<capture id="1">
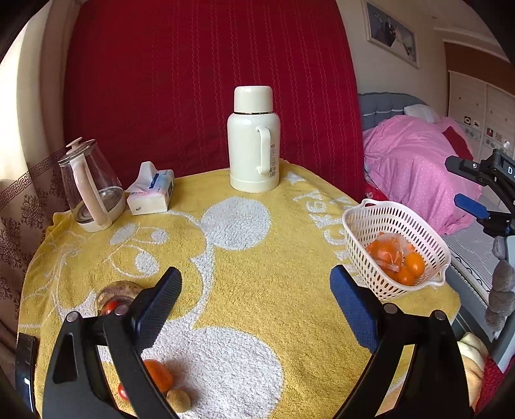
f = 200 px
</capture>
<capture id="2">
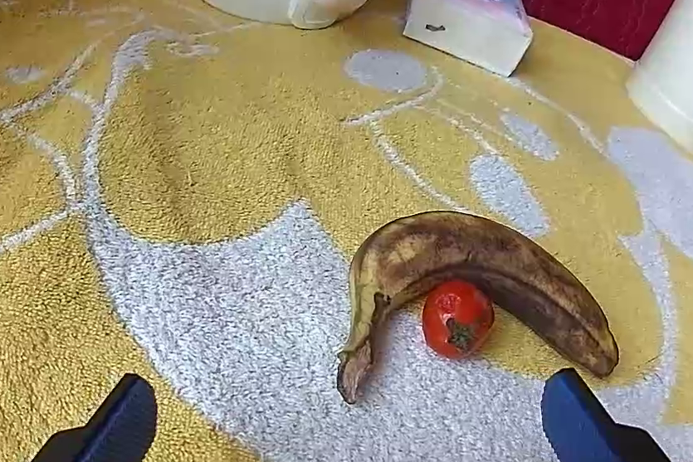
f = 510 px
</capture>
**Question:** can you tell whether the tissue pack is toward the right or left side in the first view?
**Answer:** left

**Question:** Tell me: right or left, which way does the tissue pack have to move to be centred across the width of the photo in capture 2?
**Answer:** left

